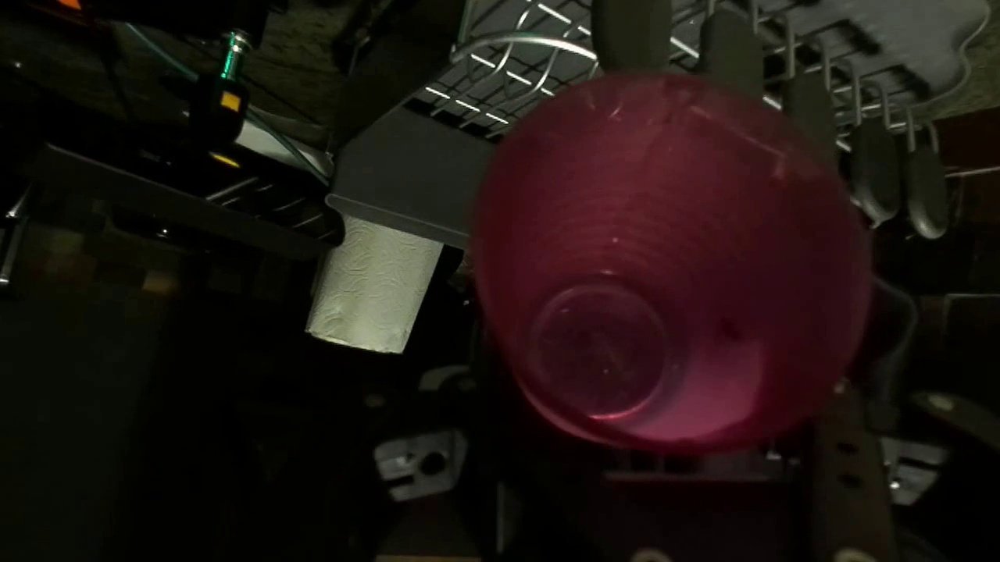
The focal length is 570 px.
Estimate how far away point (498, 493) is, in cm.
10.1
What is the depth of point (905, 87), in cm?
38.2
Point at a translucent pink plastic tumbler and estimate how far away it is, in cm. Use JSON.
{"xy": [672, 258], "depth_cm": 9.8}
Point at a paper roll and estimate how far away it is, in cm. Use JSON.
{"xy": [376, 274], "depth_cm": 70.4}
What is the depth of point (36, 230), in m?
1.33
